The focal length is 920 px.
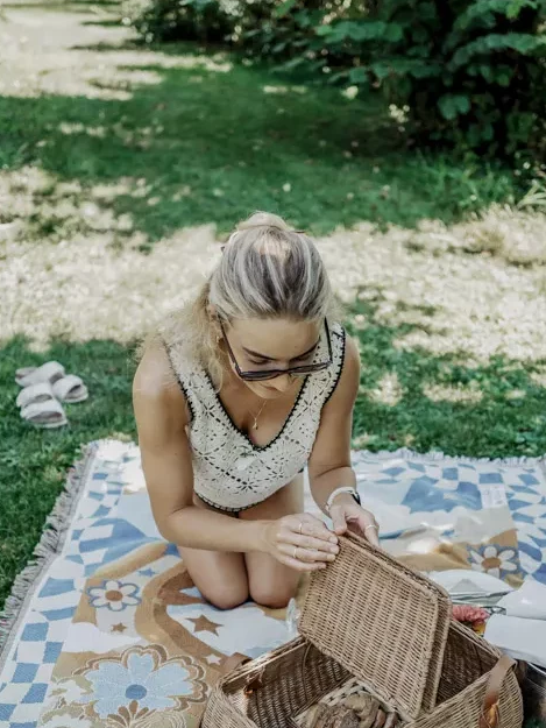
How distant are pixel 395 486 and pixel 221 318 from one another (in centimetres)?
180

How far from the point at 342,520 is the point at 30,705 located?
1137mm

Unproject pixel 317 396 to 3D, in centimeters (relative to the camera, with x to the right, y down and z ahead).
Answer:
(14, 11, 295)

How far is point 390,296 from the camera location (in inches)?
234

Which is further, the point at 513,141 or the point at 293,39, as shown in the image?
the point at 293,39

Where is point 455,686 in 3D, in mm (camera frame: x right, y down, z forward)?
(537, 947, 2608)

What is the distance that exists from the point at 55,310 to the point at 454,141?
438 cm

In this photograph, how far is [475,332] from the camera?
550 cm

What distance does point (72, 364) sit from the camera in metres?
4.99

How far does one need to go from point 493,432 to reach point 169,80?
904 cm

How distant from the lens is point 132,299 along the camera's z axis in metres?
5.78

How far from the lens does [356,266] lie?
6411 millimetres

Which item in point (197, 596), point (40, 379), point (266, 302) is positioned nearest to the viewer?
point (266, 302)

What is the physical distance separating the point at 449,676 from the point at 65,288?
3971mm

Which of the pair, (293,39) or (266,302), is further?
(293,39)

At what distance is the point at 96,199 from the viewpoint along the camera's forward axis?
747cm

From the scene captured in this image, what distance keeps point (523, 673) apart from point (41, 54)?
13122 millimetres

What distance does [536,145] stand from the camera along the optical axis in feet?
25.8

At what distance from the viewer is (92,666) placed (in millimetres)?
2942

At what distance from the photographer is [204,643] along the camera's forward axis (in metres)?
3.07

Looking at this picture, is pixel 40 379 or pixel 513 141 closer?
pixel 40 379

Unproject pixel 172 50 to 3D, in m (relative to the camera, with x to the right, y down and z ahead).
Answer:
(-1.54, -4.82, 14.70)

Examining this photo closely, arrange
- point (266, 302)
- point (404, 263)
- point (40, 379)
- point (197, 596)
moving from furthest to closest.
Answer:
point (404, 263)
point (40, 379)
point (197, 596)
point (266, 302)
